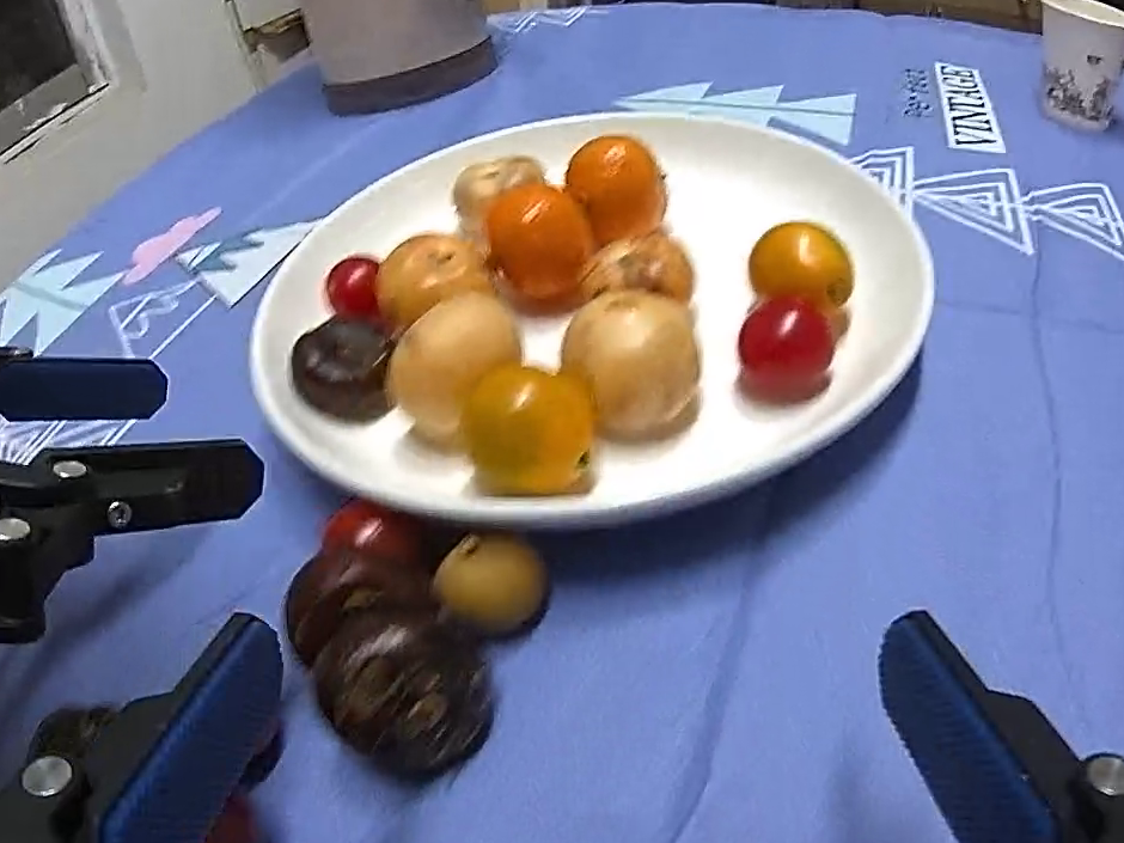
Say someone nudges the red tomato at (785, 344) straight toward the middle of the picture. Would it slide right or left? Left.
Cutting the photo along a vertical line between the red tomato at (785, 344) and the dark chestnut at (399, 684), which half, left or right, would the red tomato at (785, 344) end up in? Right.
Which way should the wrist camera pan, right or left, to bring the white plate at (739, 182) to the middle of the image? Right.
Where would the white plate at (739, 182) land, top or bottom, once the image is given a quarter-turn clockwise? Bottom.
